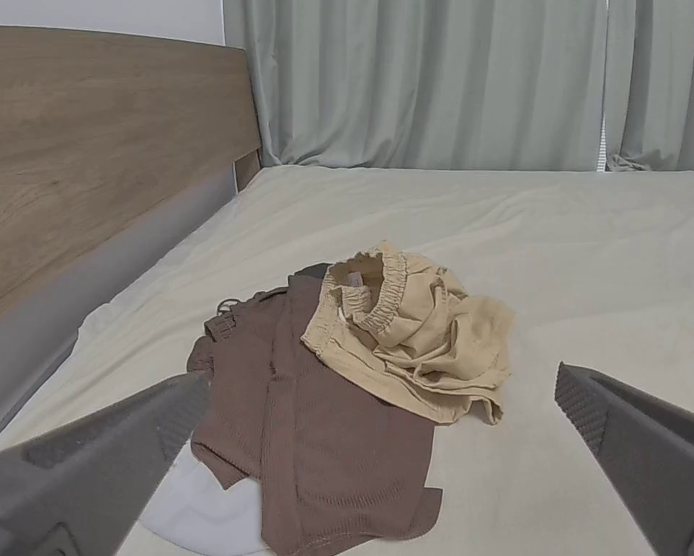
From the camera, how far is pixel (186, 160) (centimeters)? Around 90.3 cm.
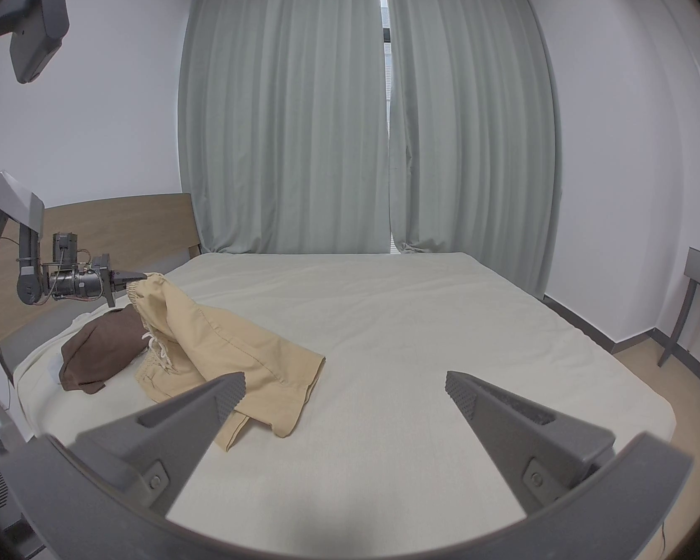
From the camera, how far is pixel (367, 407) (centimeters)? Around 37.9 cm.
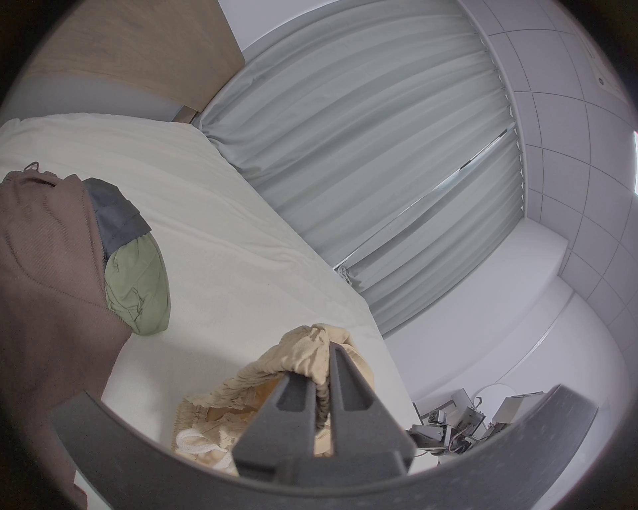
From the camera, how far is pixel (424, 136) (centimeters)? Around 95.0 cm.
